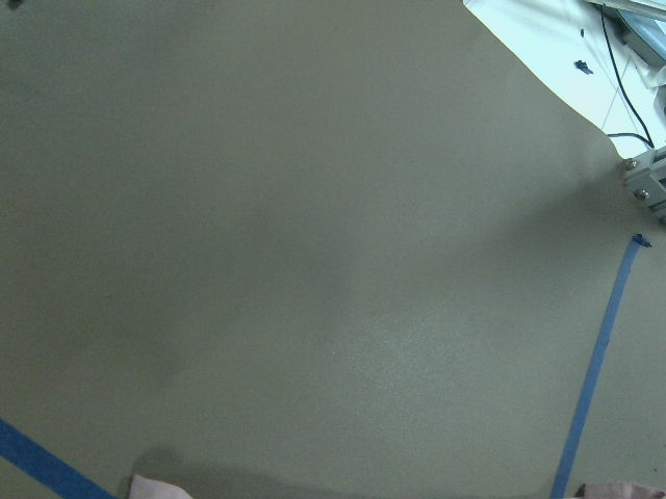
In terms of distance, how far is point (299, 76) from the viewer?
11.61 inches

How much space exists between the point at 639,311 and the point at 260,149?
0.984ft

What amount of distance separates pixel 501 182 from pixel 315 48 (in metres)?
0.155

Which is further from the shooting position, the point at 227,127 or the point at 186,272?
the point at 227,127

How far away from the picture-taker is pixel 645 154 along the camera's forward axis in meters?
0.388

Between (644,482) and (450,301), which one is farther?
(644,482)

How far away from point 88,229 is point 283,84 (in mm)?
139

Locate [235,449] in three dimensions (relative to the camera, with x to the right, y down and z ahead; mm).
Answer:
(-44, 88, 216)

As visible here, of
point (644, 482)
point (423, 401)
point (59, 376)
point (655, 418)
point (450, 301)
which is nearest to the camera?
point (59, 376)

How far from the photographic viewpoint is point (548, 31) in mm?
611

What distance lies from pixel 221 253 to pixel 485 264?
0.554ft

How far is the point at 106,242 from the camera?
8.71 inches

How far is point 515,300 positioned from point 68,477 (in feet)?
0.853

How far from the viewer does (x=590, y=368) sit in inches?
12.66

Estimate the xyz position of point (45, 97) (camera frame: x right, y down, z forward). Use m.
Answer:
(-0.137, -0.074, 0.229)

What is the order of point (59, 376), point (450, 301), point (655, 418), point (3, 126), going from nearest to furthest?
point (59, 376), point (3, 126), point (450, 301), point (655, 418)

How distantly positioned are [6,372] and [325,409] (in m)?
0.137

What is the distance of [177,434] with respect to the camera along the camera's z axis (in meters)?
0.208

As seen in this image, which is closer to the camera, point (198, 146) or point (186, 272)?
point (186, 272)

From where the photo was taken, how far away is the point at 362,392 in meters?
0.250

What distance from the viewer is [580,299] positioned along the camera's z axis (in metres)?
0.337

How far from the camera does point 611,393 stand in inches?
12.71

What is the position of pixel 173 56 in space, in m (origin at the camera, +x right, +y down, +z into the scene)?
(-0.087, -0.107, 0.264)
